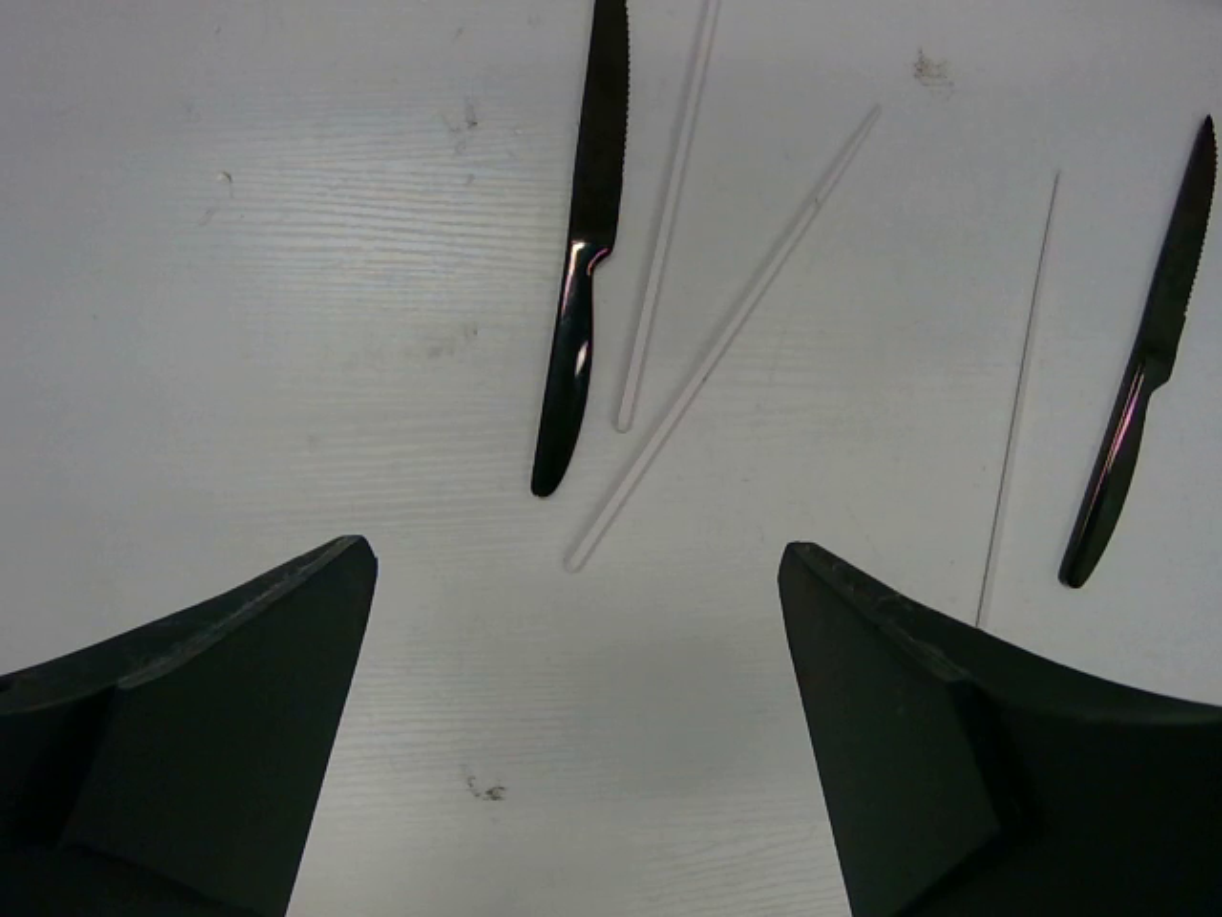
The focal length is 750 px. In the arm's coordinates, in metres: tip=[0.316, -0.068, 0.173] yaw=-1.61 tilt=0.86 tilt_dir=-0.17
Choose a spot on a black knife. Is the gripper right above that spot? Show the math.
Black knife: pixel (1152, 362)
Going straight down, the gripper lands at: (533, 499)
Offset right in the picture ≈ 0.276 m
Offset up in the picture ≈ 0.061 m
Picture right, in the arm's axes = (cos(yaw), sin(yaw)) = (cos(-1.61), sin(-1.61)) = (-0.039, -0.999)
Picture up, in the arm's axes = (-sin(yaw), cos(yaw)) = (0.999, -0.039)
Move = offset right * picture right + offset up * picture up = 0.276 * (-0.039, -0.999) + 0.061 * (0.999, -0.039) = (0.050, -0.278) m
Goal = tip + move = (0.316, -0.068) + (0.050, -0.278) = (0.366, -0.346) m
Length of the move = sqrt(0.050^2 + (-0.278)^2) = 0.282 m
Lined up (within 0.02 m)? 0.282 >= 0.02, so no
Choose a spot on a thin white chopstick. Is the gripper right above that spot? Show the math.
Thin white chopstick: pixel (812, 205)
Going straight down, the gripper lands at: (533, 499)
Offset right in the picture ≈ 0.114 m
Offset up in the picture ≈ 0.123 m
Picture right, in the arm's axes = (cos(yaw), sin(yaw)) = (cos(-1.61), sin(-1.61)) = (-0.039, -0.999)
Picture up, in the arm's axes = (-sin(yaw), cos(yaw)) = (0.999, -0.039)
Move = offset right * picture right + offset up * picture up = 0.114 * (-0.039, -0.999) + 0.123 * (0.999, -0.039) = (0.118, -0.119) m
Goal = tip + move = (0.316, -0.068) + (0.118, -0.119) = (0.434, -0.187) m
Length of the move = sqrt(0.118^2 + (-0.119)^2) = 0.168 m
Lined up (within 0.02 m)? 0.168 >= 0.02, so no
